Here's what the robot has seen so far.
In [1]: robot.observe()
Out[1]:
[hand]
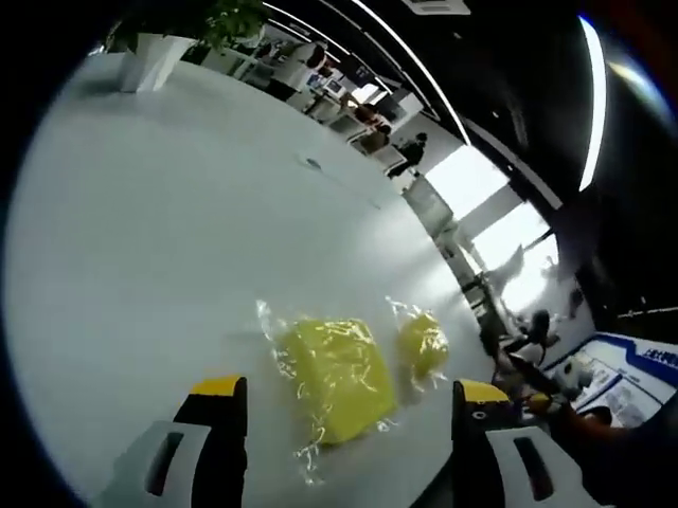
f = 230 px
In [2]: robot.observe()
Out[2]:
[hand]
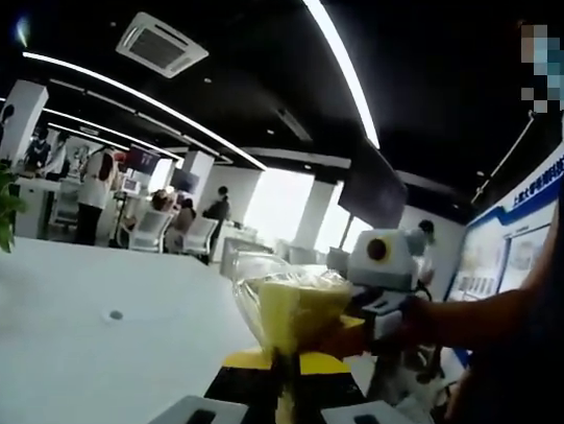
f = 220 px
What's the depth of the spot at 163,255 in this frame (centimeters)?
107.6 cm

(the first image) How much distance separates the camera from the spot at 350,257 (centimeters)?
32.7 cm

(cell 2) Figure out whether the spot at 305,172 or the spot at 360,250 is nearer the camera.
the spot at 360,250

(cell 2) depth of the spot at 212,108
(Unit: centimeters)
347.2 cm

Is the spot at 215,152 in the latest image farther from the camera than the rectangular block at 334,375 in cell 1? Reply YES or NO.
YES

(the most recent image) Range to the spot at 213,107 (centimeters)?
342.0 cm

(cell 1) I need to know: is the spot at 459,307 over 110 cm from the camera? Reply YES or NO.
NO

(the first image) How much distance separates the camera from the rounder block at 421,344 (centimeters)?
27.0 cm

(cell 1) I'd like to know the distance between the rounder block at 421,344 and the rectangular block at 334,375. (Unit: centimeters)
17.1 cm

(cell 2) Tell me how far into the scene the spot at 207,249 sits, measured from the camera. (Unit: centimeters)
303.2 cm

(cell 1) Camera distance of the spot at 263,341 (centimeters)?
15.7 cm

